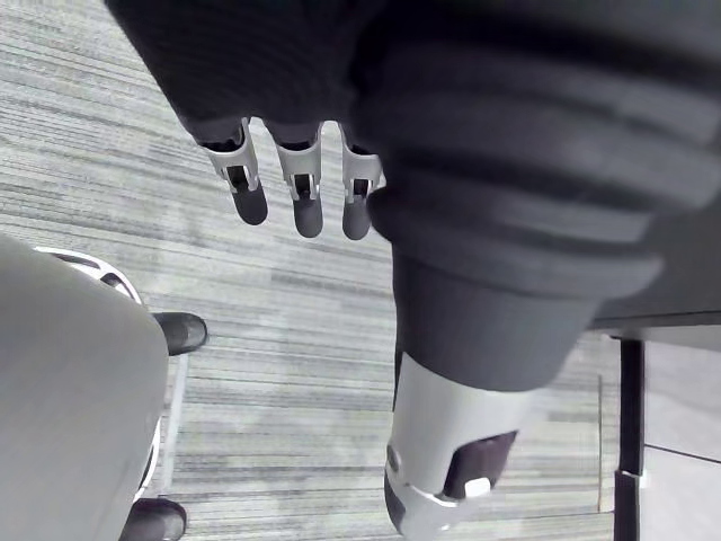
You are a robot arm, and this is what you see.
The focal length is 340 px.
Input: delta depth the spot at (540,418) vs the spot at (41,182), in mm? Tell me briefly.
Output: Approximately 300 mm.
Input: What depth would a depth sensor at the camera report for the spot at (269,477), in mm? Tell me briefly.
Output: 584 mm or so.
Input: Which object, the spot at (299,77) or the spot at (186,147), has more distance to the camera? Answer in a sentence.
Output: That would be the spot at (186,147).
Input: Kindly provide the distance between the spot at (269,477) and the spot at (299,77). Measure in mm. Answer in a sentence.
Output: I get 664 mm.
